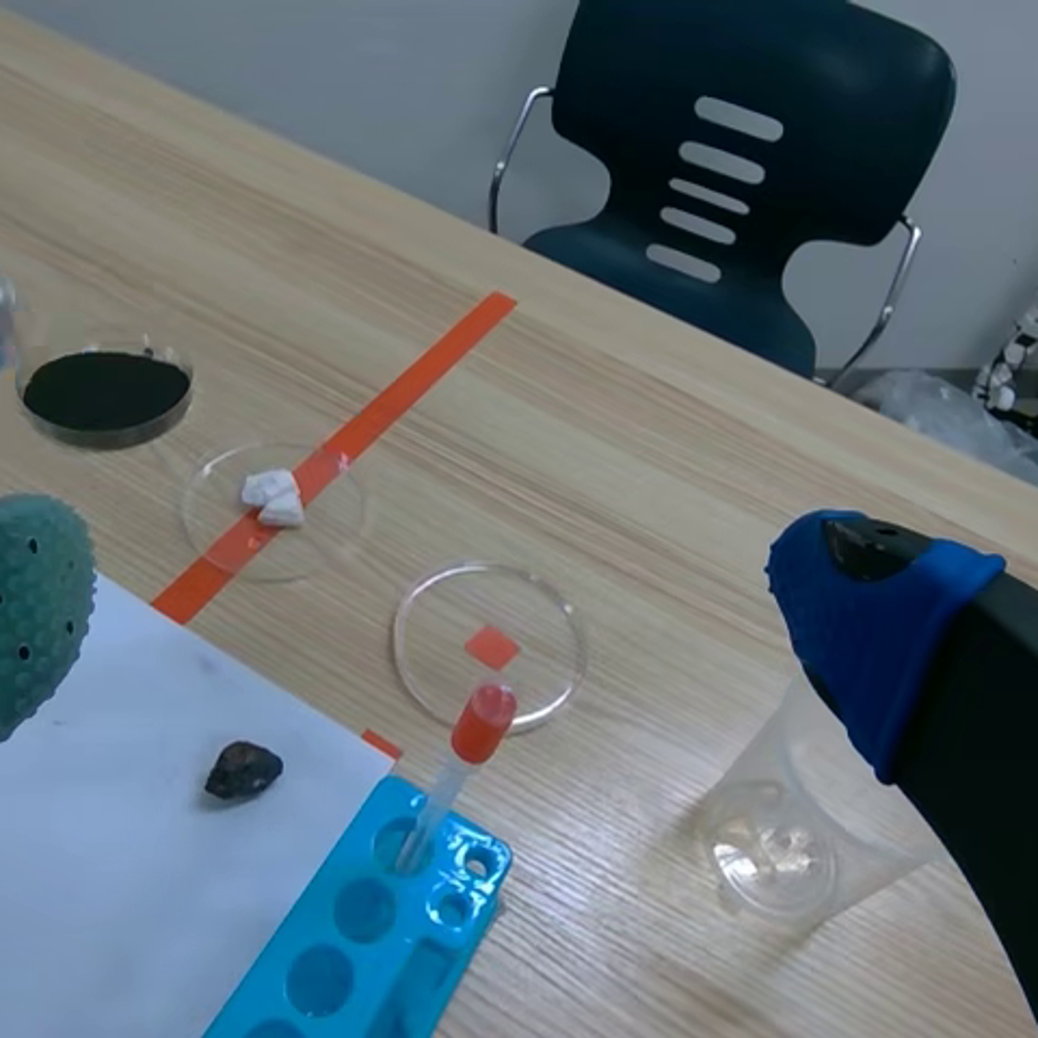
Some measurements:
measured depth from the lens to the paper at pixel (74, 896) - 12in.
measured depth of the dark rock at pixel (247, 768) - 13in.
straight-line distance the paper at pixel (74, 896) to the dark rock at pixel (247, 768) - 3in.
